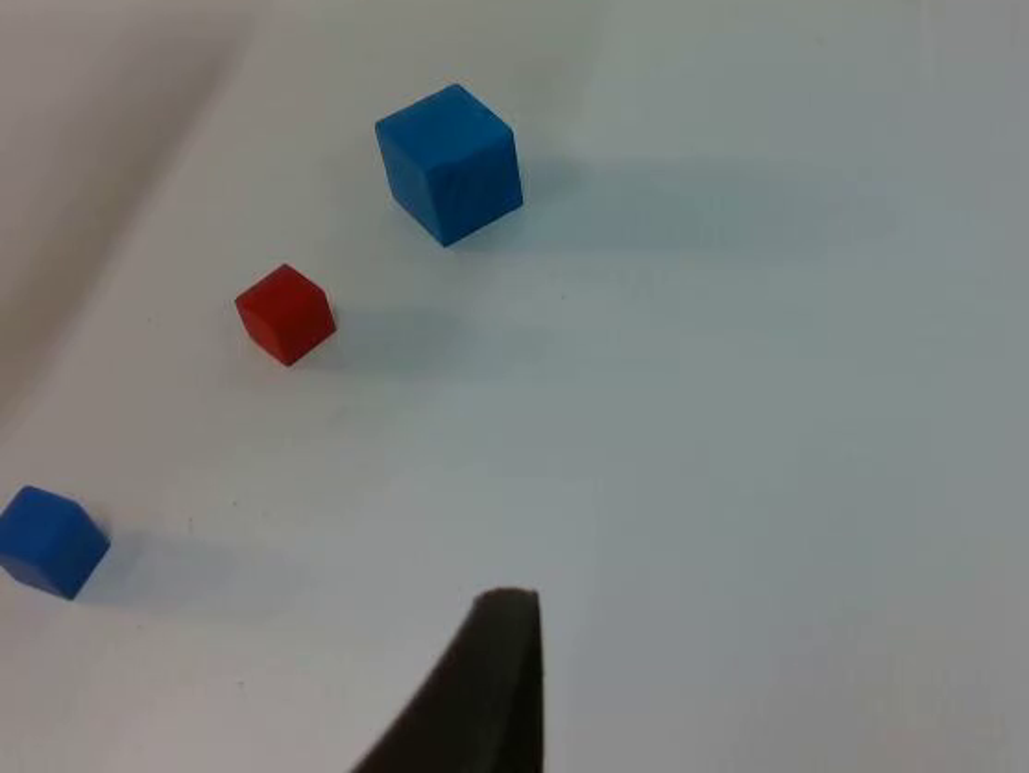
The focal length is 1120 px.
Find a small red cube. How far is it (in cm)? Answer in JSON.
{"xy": [287, 311], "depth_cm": 49.7}
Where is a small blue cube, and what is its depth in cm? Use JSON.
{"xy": [50, 540], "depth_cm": 42.8}
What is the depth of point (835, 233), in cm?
54.8
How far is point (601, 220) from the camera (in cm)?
56.4
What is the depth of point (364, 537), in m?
0.453
